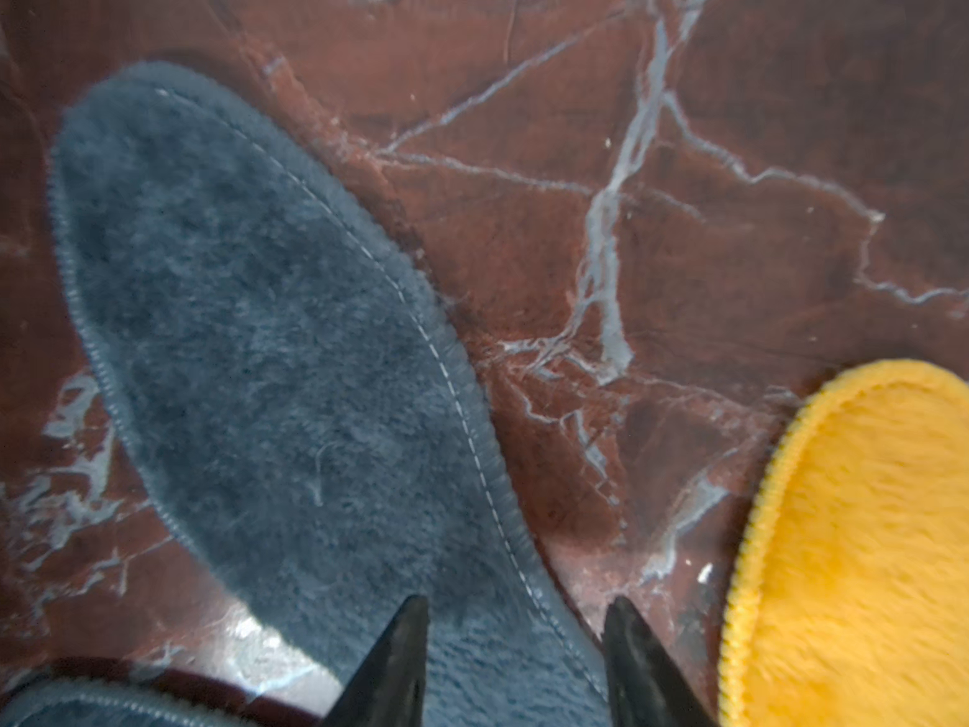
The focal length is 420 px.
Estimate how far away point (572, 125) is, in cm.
9.7
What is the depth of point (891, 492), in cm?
10.1
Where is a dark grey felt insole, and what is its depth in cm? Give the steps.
Position in the image: (292, 392)
Edge pixels: (159, 511), (465, 355)
Size in pixels = √((465 - 159)² + (511 - 355)²) = 343 px
Real size ≈ 8.7 cm
Distance from the camera = focal length × real size / size in pixels = 420 × 8.7 / 343 = 10.7 cm
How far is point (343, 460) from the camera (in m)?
0.103
